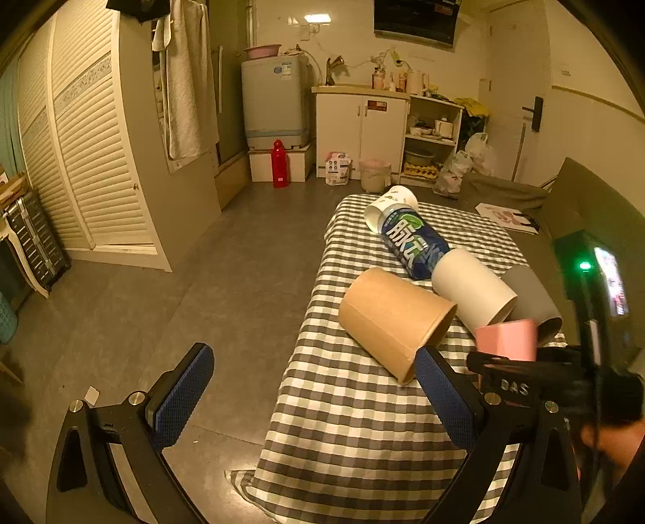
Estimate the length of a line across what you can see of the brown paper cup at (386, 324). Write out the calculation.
Real size ≈ 7.1 cm
Edge pixels: (367, 351), (416, 285)
Size in pixels = √((416 - 367)² + (351 - 285)²) = 82 px
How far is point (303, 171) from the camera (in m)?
1.863
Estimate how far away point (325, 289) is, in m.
0.308
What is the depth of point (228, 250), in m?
1.231
